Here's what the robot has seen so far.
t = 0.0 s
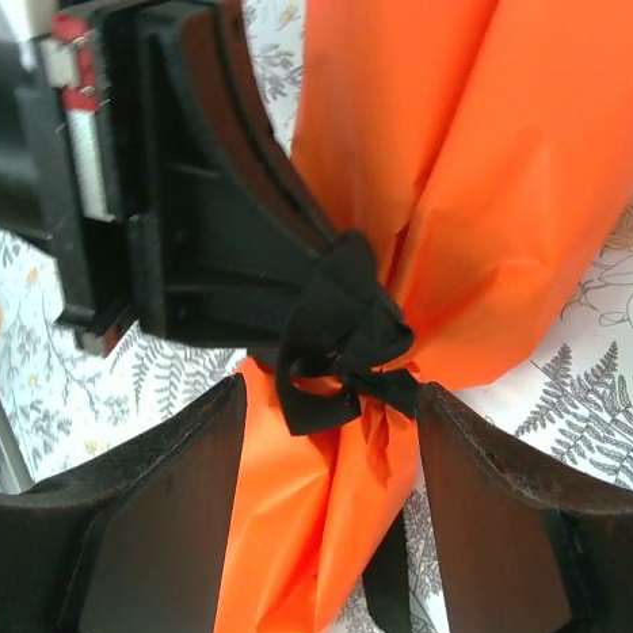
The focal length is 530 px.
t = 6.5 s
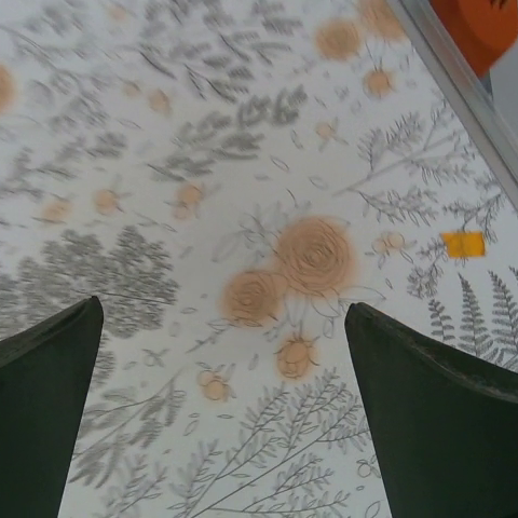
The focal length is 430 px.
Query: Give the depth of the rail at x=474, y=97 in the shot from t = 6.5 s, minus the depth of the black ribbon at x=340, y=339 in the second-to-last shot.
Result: 86 millimeters.
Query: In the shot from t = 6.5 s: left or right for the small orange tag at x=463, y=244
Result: Right.
